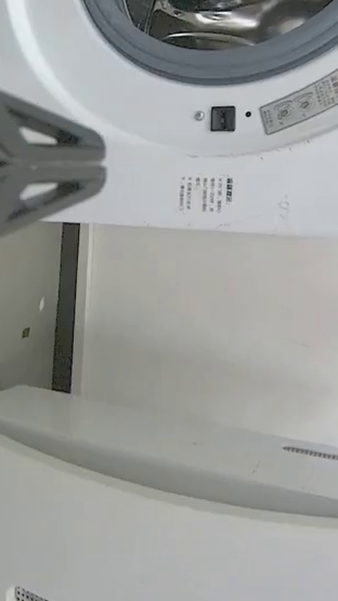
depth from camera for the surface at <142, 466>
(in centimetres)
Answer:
It's about 72.2cm away.
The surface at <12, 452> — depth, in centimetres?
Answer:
I'd estimate 75.4cm.
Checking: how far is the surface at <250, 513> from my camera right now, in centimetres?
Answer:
Around 63.6cm.
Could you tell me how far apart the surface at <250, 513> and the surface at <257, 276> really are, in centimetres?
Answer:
Roughly 41.5cm.
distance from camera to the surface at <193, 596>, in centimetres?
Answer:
65.4cm, roughly.
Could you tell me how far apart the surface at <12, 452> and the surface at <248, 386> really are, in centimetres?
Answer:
I'd say 41.1cm.
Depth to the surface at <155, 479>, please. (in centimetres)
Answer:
The surface at <155, 479> sits about 71.1cm away.
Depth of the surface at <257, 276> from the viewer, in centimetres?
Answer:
Estimated at 95.5cm.
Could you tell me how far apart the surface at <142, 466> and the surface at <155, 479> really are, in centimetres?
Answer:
approx 2.2cm
